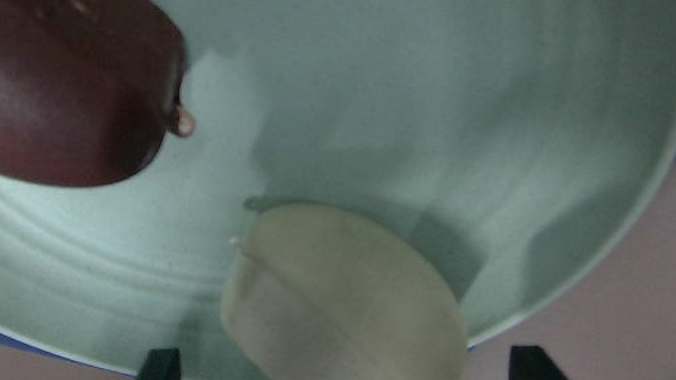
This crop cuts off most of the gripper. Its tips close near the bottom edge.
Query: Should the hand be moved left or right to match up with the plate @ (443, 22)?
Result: I'd say right.
